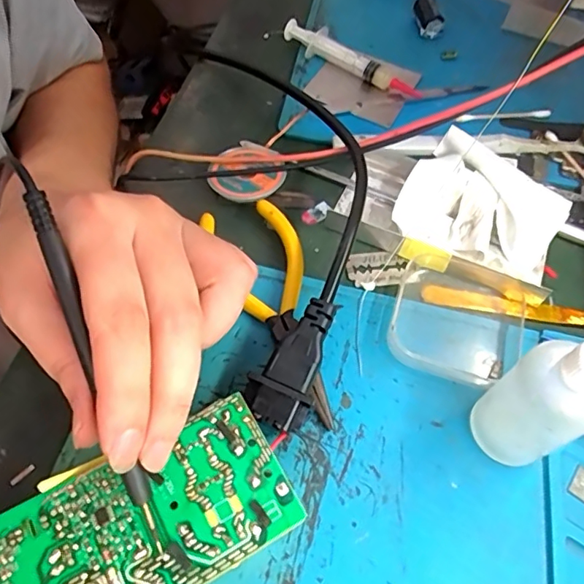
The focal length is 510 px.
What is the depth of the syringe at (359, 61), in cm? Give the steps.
Endpoints: (283, 32), (420, 92)
Actual size ≈ 10.8 cm
Size in the image = √((420 − 283)² + (92 − 32)²) = 150 px
Distance = focal length × actual size ÷ size in the image = 510 × 10.8 ÷ 150 = 36.7 cm
